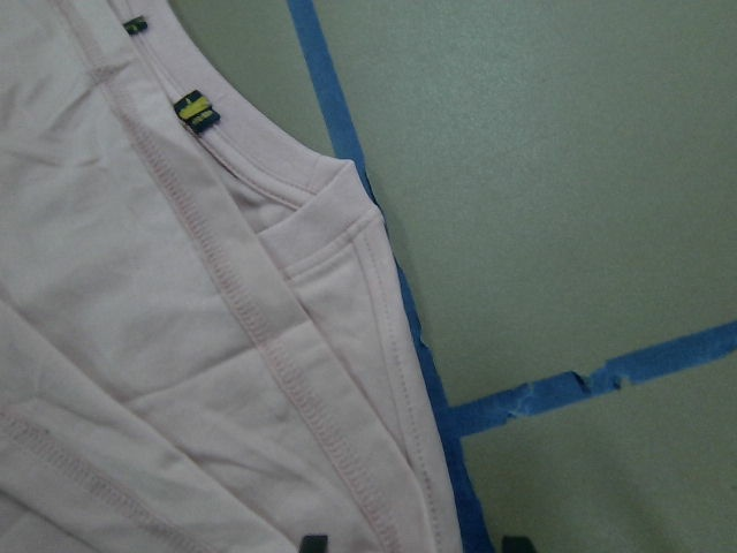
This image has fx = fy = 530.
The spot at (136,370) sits 18.2 centimetres from the camera.
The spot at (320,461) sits 17.1 centimetres from the camera.
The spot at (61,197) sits 20.0 centimetres from the camera.
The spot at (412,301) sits 18.4 centimetres from the camera.
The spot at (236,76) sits 21.0 centimetres from the camera.
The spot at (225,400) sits 17.7 centimetres from the camera.
